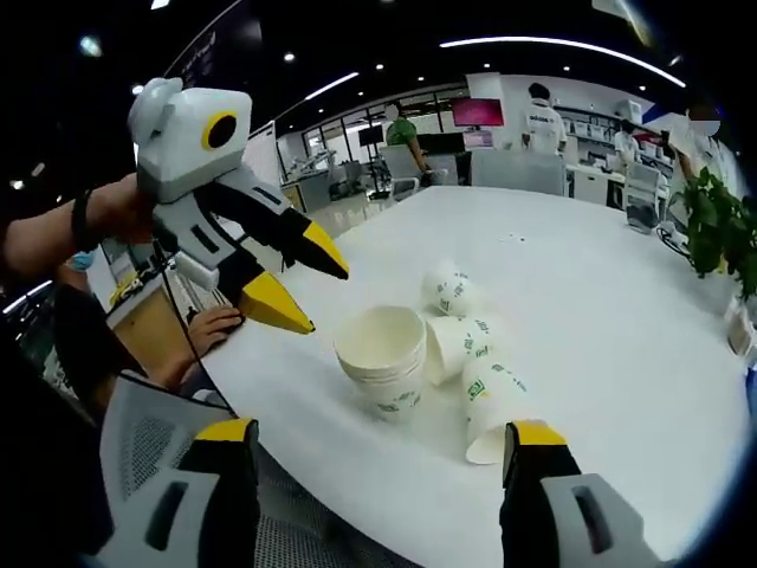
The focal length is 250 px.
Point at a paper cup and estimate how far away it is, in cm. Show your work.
Location: (447, 289)
Endpoints: (435, 306), (469, 278)
Apparent size = sqrt((469 - 435)^2 + (306 - 278)^2) = 44 px
Actual size ≈ 5.8 cm
Depth = focal length * actual size / apparent size = 250 * 5.8 / 44 = 33.0 cm
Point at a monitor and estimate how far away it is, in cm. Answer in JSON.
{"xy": [468, 111], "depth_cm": 194.0}
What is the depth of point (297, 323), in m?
0.141
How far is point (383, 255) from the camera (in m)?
0.560
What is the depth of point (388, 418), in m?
0.226
